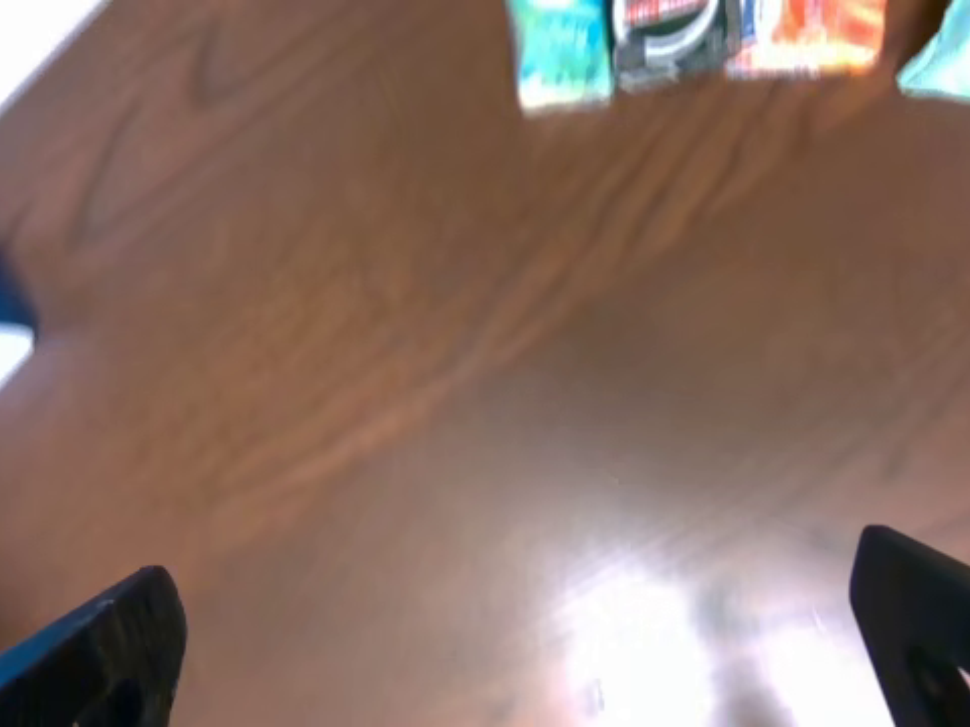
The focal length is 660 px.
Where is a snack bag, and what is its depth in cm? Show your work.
Pixel: (805, 37)
Edge pixels: (742, 38), (882, 38)
Apparent size = 882 - 742 = 140 px
True size ≈ 6.8 cm
Depth = focal length × true size / apparent size = 660 × 6.8 / 140 = 32.1 cm
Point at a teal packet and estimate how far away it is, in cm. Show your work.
Pixel: (578, 59)
Edge pixels: (518, 56), (606, 46)
Apparent size = √((606 - 518)² + (56 - 46)²) = 89 px
True size ≈ 4.8 cm
Depth = focal length × true size / apparent size = 660 × 4.8 / 89 = 35.6 cm
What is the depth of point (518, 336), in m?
0.403
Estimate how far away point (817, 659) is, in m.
0.383
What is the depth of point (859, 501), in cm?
37.0
